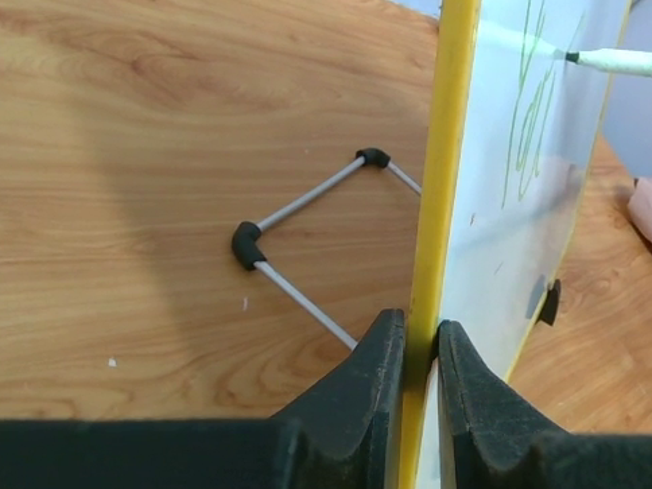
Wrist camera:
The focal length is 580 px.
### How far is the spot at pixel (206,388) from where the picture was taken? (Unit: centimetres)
23.4 centimetres

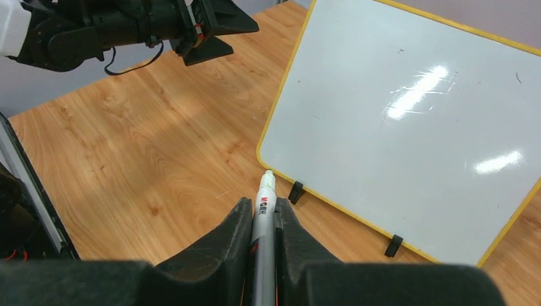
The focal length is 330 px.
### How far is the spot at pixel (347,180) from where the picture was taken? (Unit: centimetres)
46.8 centimetres

